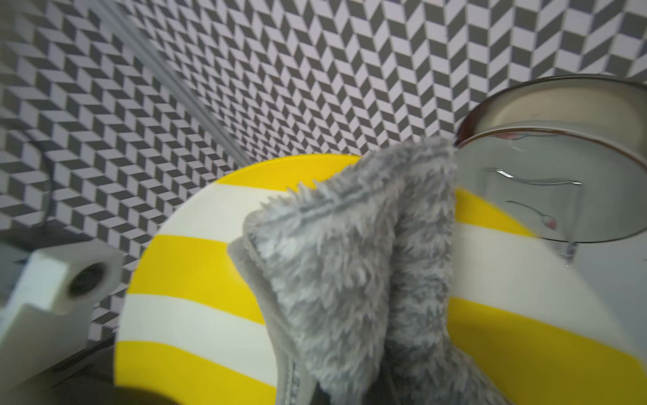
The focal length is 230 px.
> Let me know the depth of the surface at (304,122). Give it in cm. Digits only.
48.5
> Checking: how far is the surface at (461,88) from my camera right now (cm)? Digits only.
32.8
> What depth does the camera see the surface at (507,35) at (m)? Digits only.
0.267
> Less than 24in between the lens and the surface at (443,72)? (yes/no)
Yes.
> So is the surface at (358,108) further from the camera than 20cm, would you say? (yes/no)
Yes.
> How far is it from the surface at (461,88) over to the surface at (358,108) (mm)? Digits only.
163
